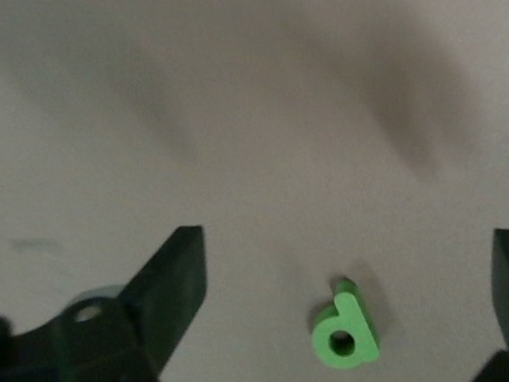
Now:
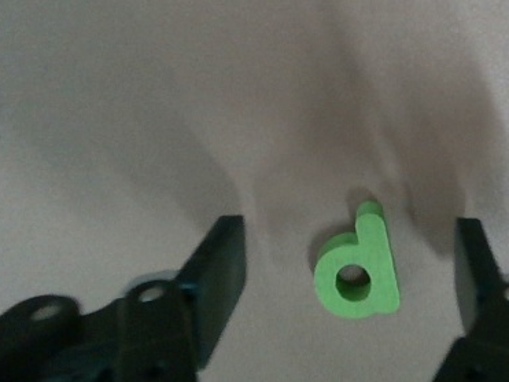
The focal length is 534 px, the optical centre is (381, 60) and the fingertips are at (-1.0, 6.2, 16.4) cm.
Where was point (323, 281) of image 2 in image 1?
[319, 344]
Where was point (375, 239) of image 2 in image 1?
[351, 311]
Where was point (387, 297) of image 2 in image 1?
[369, 350]
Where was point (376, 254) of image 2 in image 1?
[354, 321]
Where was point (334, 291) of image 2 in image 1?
[328, 351]
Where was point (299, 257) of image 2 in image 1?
[300, 330]
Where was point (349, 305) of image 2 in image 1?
[341, 359]
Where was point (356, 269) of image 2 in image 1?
[342, 333]
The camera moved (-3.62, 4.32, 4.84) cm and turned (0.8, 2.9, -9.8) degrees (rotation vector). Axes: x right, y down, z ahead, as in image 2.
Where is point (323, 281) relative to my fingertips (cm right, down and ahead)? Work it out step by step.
In image 1: (319, 344)
Lens distortion: small
Corrected for the turn = (319, 344) rotated by (-0.8, -2.9, 9.8) degrees = (242, 339)
Shift in x = 242 - 323 = -81 px
Pixels from centre = 242 - 381 = -139 px
Depth = (focal length · move right - pixels from centre · move ahead) / shift = (534 · (-3.62) - (-139) · 4.84) / (-81) = (-1933.08 - (-672.76)) / (-81) = -1260.32 / (-81) = 15.6 cm
Right of the camera = (x - centre x) · depth / focal length = (323 - 381) · 15.6 / 534 = -1.7 cm
Down from the camera = (y - centre y) · depth / focal length = (281 - 60) · 15.6 / 534 = 6.5 cm
Offset = (right, down, depth) - fingertips = (-1.7, 6.5, 15.6) - (-1.0, 6.2, 16.4) = (-0.7, 0.3, -0.8) cm
Is that point where the fingertips would close? yes
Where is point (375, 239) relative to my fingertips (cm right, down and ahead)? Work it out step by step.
In image 1: (351, 311)
Lens distortion: small
Corrected for the turn = (351, 311) rotated by (-0.8, -2.9, 9.8) degrees = (280, 310)
Shift in x = 280 - 375 = -95 px
Pixels from centre = 280 - 381 = -101 px
Depth = (focal length · move right - pixels from centre · move ahead) / shift = (534 · (-3.62) - (-101) · 4.84) / (-95) = (-1933.08 - (-488.84)) / (-95) = -1444.24 / (-95) = 15.2 cm
Right of the camera = (x - centre x) · depth / focal length = (375 - 381) · 15.2 / 534 = -0.2 cm
Down from the camera = (y - centre y) · depth / focal length = (239 - 60) · 15.2 / 534 = 5.1 cm
Offset = (right, down, depth) - fingertips = (-0.2, 5.1, 15.2) - (-1.0, 6.2, 16.4) = (0.8, -1.1, -1.2) cm
Is that point where the fingertips would close? maybe
